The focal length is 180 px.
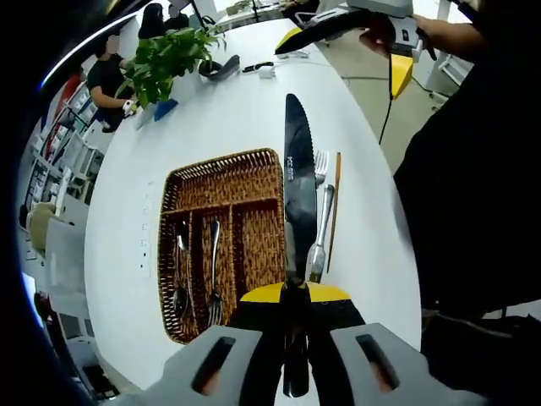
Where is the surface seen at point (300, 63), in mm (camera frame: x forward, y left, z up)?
(492, -46, 528)

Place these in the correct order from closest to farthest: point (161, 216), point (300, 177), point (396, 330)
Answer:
point (300, 177) < point (396, 330) < point (161, 216)

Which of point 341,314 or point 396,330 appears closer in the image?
point 341,314

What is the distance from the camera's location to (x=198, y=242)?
0.988 feet

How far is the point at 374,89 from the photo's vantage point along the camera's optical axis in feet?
4.555

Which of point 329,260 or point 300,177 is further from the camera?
point 329,260

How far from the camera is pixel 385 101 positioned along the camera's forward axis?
1323 mm

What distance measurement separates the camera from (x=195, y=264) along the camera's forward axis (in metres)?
0.281

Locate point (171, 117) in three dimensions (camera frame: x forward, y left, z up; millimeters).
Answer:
(485, 426, 334)

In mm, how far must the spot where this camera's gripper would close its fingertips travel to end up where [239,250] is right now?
186

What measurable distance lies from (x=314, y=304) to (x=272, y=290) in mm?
27

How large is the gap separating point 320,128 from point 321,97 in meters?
0.127

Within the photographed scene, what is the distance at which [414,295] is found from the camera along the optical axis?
0.786 ft

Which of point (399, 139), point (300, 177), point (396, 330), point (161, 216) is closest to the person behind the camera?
point (300, 177)

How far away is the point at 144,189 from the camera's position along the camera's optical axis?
0.390 metres

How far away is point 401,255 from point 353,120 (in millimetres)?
321

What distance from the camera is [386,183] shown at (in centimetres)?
31.5

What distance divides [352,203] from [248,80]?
1.715 ft

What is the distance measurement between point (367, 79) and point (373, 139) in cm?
182.8

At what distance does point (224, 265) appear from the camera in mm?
296

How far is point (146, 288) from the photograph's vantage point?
29.9cm

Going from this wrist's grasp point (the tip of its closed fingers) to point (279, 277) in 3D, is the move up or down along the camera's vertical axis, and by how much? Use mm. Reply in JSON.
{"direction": "down", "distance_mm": 63}

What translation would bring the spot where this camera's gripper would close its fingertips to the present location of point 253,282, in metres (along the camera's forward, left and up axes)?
(0.158, 0.057, -0.075)

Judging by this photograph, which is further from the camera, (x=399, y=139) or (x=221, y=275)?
(x=399, y=139)

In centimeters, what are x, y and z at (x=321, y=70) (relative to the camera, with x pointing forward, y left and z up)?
(46.5, -11.4, 46.7)

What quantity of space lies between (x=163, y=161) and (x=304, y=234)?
50.6 cm

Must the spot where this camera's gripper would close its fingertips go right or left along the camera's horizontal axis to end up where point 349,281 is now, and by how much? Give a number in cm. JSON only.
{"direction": "right", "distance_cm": 10.6}
